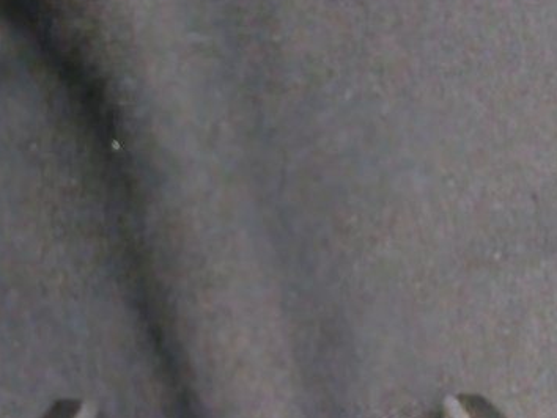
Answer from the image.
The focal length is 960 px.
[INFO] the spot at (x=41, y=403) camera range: 130 millimetres
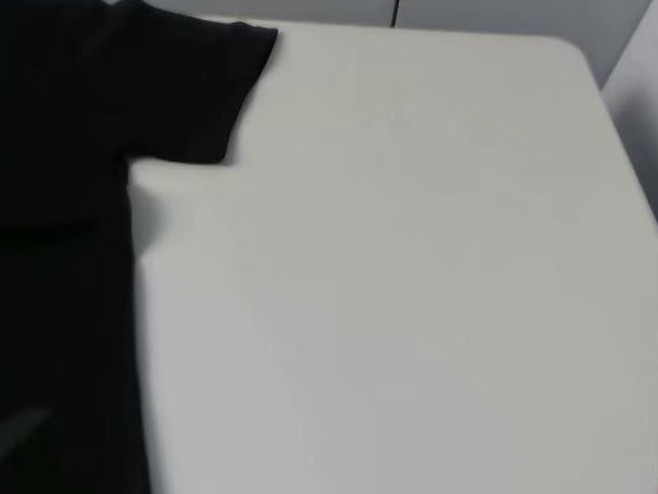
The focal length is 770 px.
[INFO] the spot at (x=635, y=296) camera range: 507 millimetres
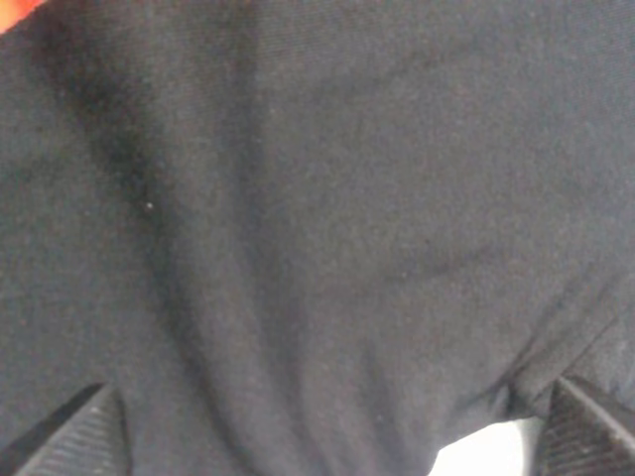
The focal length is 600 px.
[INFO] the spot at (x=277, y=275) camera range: 140 millimetres
